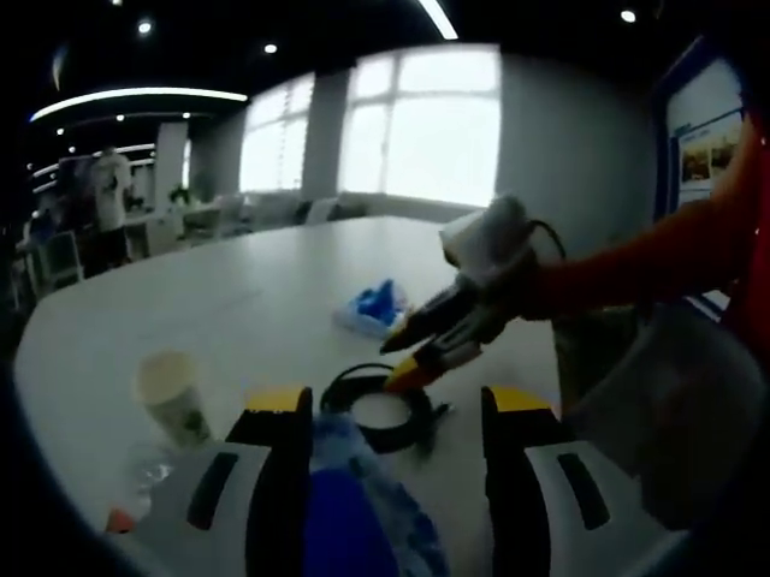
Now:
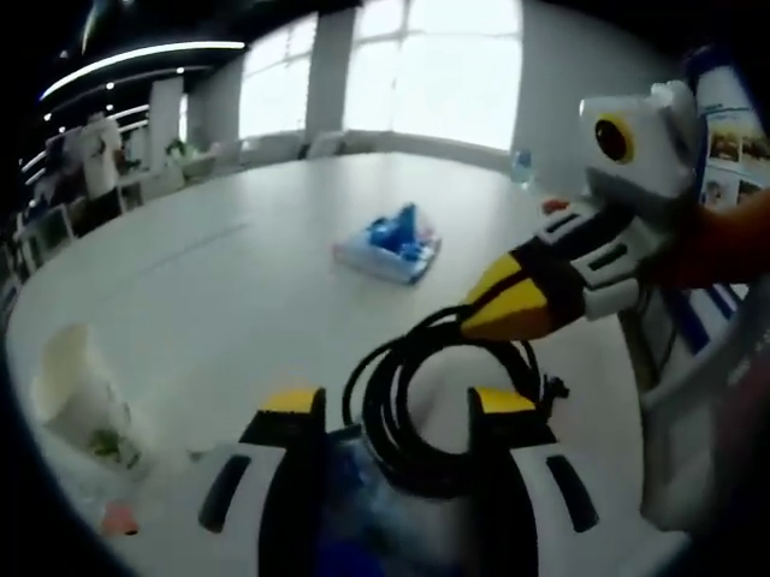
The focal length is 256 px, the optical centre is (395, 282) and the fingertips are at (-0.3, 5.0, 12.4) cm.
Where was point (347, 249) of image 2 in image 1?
[343, 315]
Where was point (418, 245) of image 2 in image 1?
[394, 311]
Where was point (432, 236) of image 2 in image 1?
[406, 303]
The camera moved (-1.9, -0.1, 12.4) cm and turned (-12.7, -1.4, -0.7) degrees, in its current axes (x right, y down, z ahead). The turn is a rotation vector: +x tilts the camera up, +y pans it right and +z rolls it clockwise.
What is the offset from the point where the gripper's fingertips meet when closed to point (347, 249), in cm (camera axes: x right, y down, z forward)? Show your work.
Match in image 1: (343, 315)
Lens distortion: small
Without the rotation = (343, 315) rotated by (12.7, 1.4, 0.7) degrees = (350, 257)
Shift in y = 257 - 249 = 8 px, too small to triangulate
Depth by eye ≈ 27.3 cm
Right of the camera = (x - centre x) × depth / focal length = (347 - 395) × 27.3 / 256 = -5.1 cm
Down from the camera = (y - centre y) × depth / focal length = (249 - 282) × 27.3 / 256 = -3.5 cm
Offset = (right, down, depth) - fingertips = (-5.1, -3.5, 27.3) - (-0.3, 5.0, 12.4) = (-4.8, -8.5, 14.9) cm
Between the fingers? no
